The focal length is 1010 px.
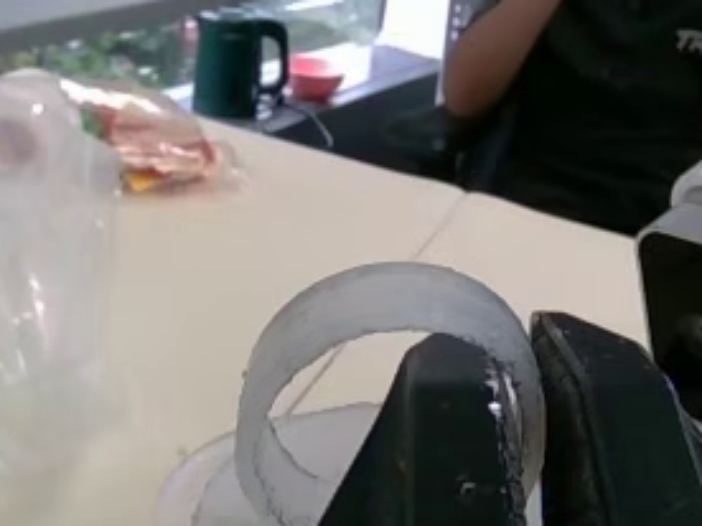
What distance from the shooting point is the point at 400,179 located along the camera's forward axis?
0.738 meters

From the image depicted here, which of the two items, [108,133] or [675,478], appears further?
[108,133]

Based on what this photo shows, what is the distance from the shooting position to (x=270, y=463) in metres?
0.106

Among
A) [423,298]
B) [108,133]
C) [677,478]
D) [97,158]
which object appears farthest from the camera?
[108,133]

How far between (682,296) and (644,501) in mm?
103

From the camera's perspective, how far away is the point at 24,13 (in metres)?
1.061

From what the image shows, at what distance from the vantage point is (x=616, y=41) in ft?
3.617

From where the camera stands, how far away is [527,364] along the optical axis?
0.304 ft

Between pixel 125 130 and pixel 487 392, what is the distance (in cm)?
60.4

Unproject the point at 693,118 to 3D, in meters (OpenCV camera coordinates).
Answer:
(0.373, -0.160, 1.086)

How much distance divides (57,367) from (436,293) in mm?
384

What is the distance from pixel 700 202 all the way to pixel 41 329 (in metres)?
0.355

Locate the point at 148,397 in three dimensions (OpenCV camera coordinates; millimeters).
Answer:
(-89, 59, 448)

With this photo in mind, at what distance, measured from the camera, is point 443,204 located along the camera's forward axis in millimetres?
707

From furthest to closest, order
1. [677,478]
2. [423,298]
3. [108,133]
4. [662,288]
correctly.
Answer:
[108,133]
[662,288]
[423,298]
[677,478]

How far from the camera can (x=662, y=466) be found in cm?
7.0

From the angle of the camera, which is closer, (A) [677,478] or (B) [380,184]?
(A) [677,478]

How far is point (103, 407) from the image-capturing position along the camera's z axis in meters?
0.435

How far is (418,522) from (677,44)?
1105mm

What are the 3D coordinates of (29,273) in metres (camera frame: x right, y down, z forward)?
(-0.141, 0.004, 0.450)

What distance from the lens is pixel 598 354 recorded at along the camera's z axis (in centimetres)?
8.6

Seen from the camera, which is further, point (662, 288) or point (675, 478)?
point (662, 288)

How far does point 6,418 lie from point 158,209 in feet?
0.776
